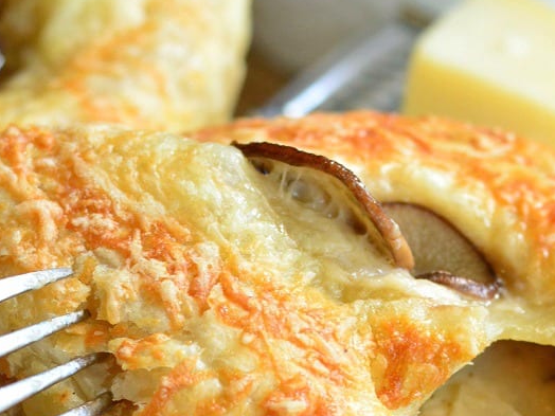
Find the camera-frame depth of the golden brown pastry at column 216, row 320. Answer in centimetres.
33.4 cm.
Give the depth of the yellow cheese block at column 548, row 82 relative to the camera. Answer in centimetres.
47.7 cm.
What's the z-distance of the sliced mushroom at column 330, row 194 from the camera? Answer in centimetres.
35.0 cm.
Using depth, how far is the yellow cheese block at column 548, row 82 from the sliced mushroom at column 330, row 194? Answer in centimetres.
13.9 cm.
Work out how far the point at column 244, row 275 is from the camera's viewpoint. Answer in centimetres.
33.9 cm.
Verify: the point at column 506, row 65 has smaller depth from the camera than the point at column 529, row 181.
No.
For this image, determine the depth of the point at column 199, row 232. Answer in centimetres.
34.3 cm.
